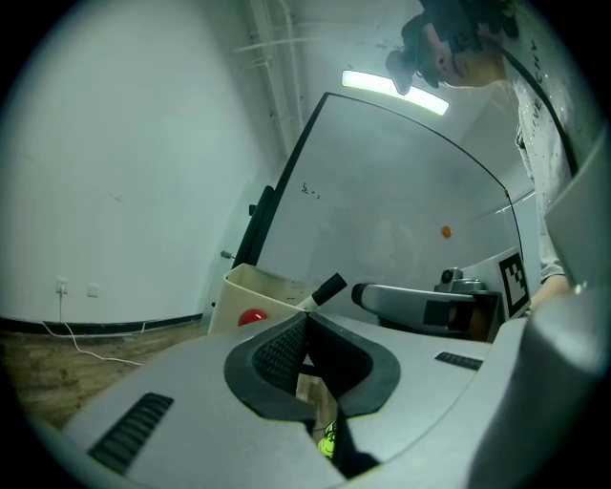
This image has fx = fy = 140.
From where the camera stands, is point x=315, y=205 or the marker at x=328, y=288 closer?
the marker at x=328, y=288
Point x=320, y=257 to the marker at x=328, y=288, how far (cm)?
approximately 11.0 cm
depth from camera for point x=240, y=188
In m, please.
approximately 1.918 m
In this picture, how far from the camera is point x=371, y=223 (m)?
approximately 0.292 m
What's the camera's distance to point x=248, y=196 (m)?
approximately 2.133 m
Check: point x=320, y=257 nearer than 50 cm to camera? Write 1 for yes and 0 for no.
1
